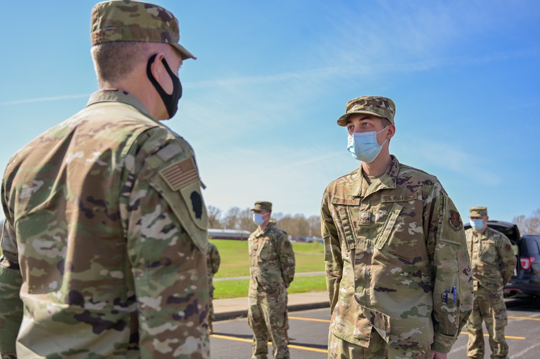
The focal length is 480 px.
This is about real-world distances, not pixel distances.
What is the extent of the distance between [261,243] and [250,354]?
5.85 ft

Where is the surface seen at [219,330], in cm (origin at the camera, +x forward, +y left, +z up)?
(950, 100, -298)

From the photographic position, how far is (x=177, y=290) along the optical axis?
1421 mm

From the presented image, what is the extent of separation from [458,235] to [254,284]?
16.1 ft

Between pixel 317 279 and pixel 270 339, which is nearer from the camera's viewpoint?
pixel 270 339

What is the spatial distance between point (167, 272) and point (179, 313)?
0.13 metres

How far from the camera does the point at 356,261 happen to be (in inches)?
138

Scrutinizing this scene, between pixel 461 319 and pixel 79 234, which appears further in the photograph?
pixel 461 319

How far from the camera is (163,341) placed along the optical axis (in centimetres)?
139

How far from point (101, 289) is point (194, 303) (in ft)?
1.01

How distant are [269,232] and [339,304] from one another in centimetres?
457

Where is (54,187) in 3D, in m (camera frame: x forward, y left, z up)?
(1.60, 0.72, -0.03)

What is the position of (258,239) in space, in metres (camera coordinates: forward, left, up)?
(8.21, 0.19, -1.04)

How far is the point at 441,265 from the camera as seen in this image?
3.27 metres

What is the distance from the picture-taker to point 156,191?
4.74 ft

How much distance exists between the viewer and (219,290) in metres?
15.3

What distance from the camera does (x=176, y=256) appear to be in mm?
1432

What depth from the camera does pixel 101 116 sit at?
1.65 m

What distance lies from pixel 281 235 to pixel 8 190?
6437 mm

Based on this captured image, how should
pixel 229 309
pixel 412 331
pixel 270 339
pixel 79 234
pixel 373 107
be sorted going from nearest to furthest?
1. pixel 79 234
2. pixel 412 331
3. pixel 373 107
4. pixel 270 339
5. pixel 229 309

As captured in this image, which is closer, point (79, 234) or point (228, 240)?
point (79, 234)

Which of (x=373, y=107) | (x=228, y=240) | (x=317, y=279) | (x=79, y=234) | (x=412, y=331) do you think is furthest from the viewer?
(x=228, y=240)

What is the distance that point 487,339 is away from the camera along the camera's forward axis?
9.03 meters
